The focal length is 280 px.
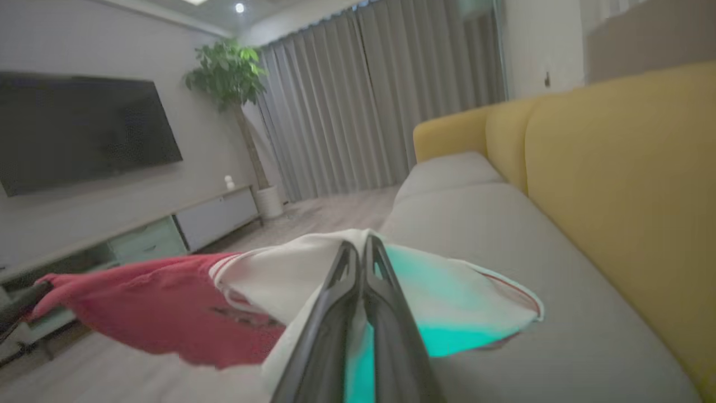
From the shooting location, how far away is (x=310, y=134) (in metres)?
3.687

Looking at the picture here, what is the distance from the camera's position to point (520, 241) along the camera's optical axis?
660 mm

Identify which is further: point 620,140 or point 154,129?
point 154,129

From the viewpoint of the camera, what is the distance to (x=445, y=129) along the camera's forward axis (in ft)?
7.875

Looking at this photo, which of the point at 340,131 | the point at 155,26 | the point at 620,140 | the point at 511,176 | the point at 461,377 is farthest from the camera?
the point at 340,131

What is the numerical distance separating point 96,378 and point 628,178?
6.326 ft

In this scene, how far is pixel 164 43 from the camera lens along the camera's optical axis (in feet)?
8.246

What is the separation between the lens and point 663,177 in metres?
0.384

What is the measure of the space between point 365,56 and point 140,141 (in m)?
2.467

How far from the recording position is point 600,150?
1.839 feet

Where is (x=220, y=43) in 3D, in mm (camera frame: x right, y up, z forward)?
(-1432, 1862, 2797)

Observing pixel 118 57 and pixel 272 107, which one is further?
pixel 272 107

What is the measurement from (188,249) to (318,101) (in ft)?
7.790

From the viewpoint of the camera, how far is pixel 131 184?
2.136m

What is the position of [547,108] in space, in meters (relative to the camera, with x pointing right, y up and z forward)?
(0.663, 0.406, 0.950)

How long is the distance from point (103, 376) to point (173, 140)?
198.2 cm

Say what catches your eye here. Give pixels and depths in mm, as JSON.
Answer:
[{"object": "low cabinet", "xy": [184, 224], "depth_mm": 2166}, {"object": "leafy plant", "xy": [226, 73], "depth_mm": 2784}, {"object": "dark TV", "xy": [78, 129], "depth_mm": 1777}]

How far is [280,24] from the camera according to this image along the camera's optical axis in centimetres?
328.4
